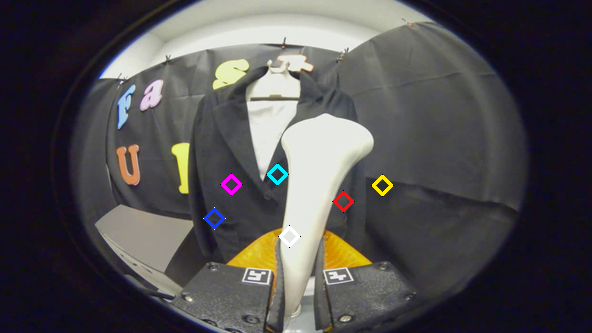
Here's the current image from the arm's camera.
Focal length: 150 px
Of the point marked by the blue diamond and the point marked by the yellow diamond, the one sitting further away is the point marked by the yellow diamond.
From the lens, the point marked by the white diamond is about 0.108 m away.
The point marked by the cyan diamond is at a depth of 0.321 m.
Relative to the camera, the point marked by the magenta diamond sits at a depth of 0.305 m.
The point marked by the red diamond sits 0.333 m from the camera.
